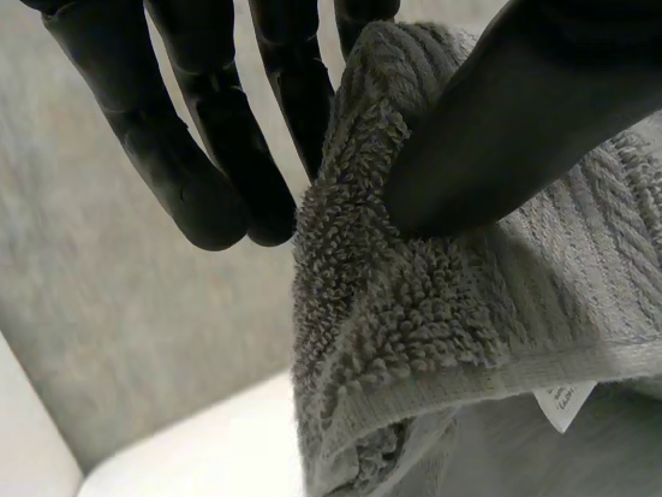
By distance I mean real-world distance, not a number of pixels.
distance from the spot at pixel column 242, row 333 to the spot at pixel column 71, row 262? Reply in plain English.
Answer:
The real-world distance between the spot at pixel column 242, row 333 and the spot at pixel column 71, row 262 is approximately 239 mm.
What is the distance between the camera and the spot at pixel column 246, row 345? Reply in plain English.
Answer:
The camera sees the spot at pixel column 246, row 345 at a depth of 678 mm.
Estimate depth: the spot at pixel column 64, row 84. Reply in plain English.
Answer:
Measured from the camera, the spot at pixel column 64, row 84 is 585 mm away.
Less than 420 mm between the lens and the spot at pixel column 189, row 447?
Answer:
No.
